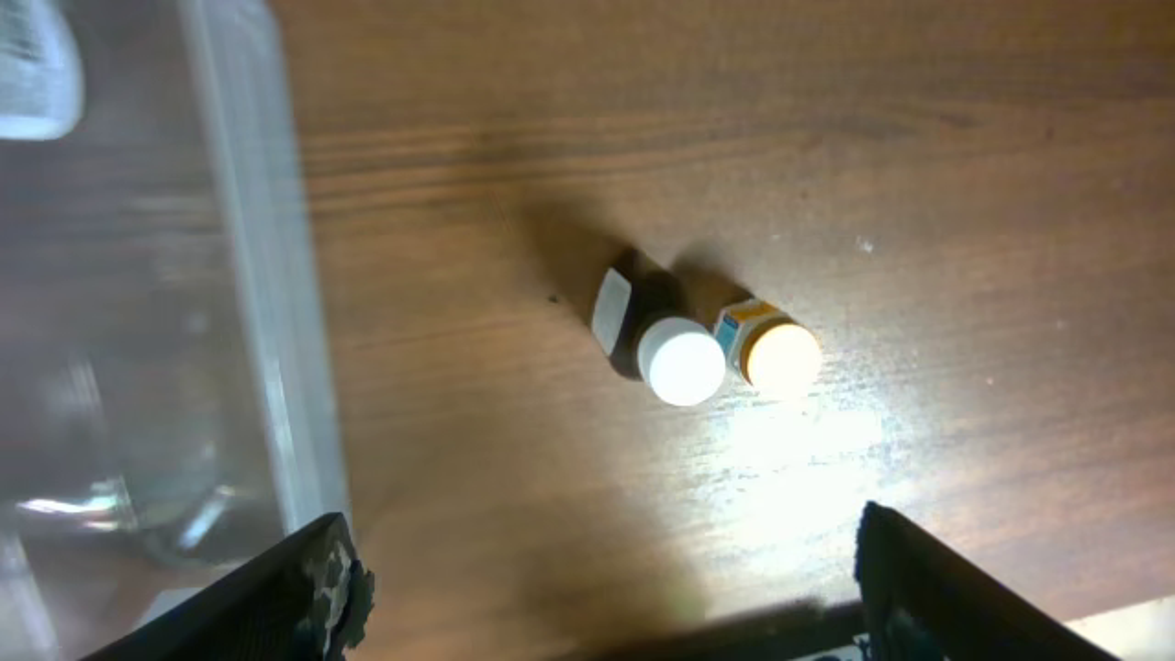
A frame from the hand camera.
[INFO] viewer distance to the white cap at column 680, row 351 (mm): 219
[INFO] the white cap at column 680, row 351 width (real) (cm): 2.9
